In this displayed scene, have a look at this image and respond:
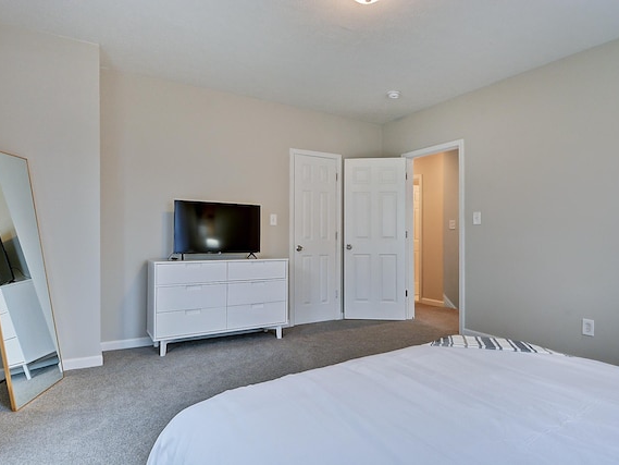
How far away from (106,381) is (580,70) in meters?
4.31

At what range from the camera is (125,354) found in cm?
305

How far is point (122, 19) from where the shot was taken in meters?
2.47

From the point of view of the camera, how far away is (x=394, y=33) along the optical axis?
8.77ft

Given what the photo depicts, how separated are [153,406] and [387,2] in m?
2.88

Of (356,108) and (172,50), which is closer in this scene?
(172,50)

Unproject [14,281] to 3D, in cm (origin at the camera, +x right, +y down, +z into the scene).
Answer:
(-193, 32, 230)

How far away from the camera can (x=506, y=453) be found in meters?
0.76

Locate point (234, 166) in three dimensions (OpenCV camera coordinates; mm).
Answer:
(-809, -713, 3841)

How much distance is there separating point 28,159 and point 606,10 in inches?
160

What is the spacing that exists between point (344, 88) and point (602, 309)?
2911 mm

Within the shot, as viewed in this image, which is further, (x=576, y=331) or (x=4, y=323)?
(x=576, y=331)

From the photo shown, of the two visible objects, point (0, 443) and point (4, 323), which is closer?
point (0, 443)

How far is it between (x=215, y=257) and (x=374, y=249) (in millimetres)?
1986

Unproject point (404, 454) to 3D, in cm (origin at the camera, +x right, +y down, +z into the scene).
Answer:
(19, 45, 74)

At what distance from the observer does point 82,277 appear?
2.73m

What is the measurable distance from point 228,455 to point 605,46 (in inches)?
145

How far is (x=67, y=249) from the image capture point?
2.68 metres

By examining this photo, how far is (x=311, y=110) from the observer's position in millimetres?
4347

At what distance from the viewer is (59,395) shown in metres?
2.23

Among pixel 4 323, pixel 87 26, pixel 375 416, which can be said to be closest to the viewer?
pixel 375 416

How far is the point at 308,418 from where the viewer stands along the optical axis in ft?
2.91

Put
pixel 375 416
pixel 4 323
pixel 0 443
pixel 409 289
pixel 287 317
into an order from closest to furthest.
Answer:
1. pixel 375 416
2. pixel 0 443
3. pixel 4 323
4. pixel 287 317
5. pixel 409 289
